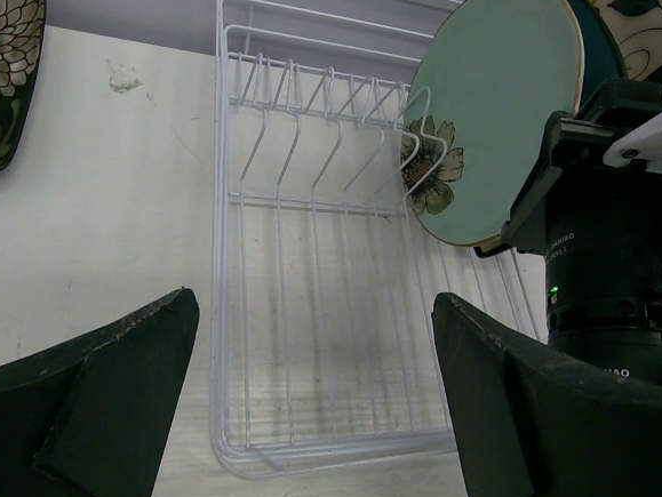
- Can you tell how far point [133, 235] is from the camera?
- 13.3 in
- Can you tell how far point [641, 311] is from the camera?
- 6.2 in
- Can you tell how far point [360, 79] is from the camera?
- 19.3 in
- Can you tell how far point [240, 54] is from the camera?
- 17.5 in
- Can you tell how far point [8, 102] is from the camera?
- 13.3 in
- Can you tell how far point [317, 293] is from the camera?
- 14.4 in
